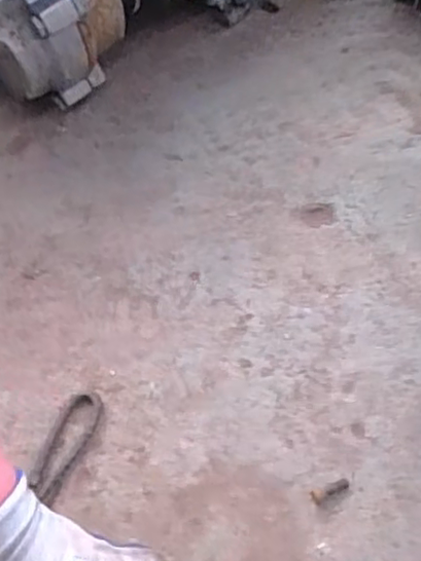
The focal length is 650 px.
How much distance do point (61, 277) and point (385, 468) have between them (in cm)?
33.4

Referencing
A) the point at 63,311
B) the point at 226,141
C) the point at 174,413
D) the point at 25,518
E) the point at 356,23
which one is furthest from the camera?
the point at 356,23

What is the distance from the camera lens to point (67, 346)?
58.5 centimetres

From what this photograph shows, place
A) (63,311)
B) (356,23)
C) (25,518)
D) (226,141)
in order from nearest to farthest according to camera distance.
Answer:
(25,518) < (63,311) < (226,141) < (356,23)

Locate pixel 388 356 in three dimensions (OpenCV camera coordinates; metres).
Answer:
(0.152, 0.065, 0.545)

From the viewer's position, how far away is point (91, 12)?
59.3cm

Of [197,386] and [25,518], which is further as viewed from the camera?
[197,386]

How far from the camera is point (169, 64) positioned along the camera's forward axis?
73.9cm

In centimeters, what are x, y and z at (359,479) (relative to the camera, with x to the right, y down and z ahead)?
(11.6, 15.5, 49.5)

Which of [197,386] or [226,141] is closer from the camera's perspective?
[197,386]

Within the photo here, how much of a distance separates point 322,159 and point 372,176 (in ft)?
0.17

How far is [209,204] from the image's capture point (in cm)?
64.2

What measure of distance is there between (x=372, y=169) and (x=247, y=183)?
126 millimetres

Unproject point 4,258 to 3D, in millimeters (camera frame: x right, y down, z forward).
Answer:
(-190, -20, 636)

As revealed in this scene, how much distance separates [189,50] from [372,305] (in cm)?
36.7

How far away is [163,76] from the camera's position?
0.73m

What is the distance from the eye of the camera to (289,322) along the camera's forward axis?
0.57 metres

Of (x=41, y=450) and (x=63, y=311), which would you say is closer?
(x=41, y=450)

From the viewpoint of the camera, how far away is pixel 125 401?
1.816 ft

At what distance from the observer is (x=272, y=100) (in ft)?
2.28

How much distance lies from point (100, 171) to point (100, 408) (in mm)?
250

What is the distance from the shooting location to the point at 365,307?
0.57 meters

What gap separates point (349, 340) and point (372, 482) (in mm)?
123
